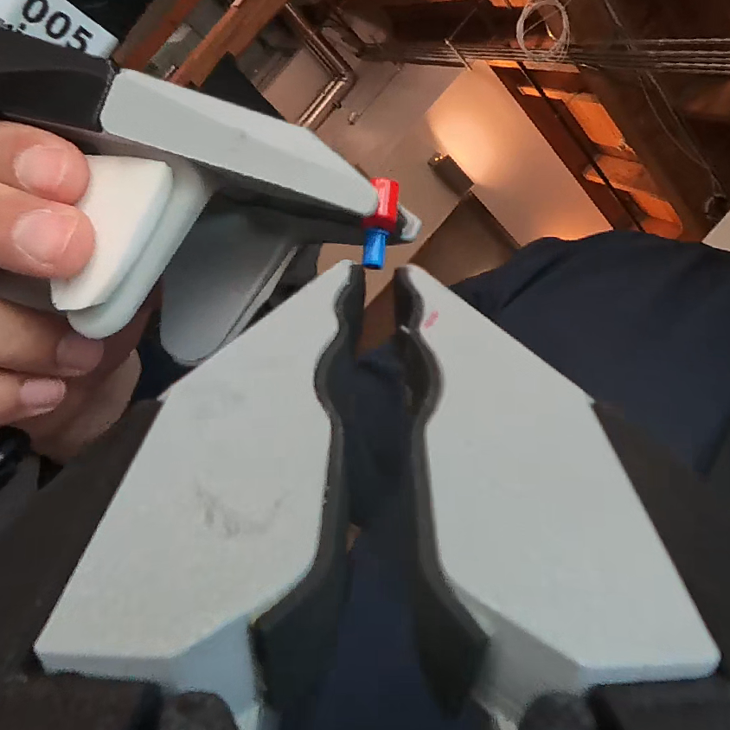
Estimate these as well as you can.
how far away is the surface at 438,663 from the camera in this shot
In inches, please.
around 3.1 inches
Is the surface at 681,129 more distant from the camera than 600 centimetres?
no
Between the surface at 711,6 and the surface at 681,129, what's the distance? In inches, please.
around 34.7 inches
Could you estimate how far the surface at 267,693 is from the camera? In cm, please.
around 7.5 centimetres
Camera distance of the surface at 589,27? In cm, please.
around 429.8 centimetres
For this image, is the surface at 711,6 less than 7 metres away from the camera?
yes
